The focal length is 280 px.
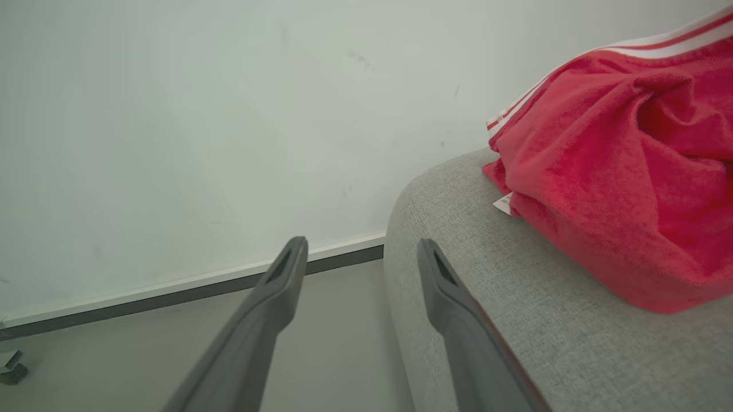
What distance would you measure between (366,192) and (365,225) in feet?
0.27

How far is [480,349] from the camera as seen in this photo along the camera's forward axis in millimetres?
66

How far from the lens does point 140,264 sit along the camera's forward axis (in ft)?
2.01

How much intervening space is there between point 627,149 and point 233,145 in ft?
1.73

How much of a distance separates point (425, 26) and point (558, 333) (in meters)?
0.47

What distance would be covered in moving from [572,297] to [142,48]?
0.58m

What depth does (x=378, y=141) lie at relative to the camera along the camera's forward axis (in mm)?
526

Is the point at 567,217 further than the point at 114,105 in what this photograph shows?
No

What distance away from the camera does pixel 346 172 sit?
1.814 ft

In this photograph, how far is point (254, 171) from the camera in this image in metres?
0.53

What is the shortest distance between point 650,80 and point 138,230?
74.2 cm

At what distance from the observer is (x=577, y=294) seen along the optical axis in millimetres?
144

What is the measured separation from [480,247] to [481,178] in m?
0.08

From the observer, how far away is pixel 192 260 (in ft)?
2.05

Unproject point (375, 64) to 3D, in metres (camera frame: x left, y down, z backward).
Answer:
(-0.016, -0.263, -0.451)

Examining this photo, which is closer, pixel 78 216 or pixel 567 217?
pixel 567 217

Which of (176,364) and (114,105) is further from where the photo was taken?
(176,364)

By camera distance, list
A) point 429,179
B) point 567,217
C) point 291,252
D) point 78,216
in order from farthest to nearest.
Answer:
point 78,216 > point 429,179 > point 567,217 > point 291,252

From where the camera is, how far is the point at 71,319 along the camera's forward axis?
26.25 inches

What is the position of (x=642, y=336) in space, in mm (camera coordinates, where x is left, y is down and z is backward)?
(-123, 48, -119)

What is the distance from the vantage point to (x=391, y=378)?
0.47 m

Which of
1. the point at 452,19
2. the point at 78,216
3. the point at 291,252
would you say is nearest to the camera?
the point at 291,252

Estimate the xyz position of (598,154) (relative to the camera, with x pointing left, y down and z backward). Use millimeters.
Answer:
(-98, -31, -116)
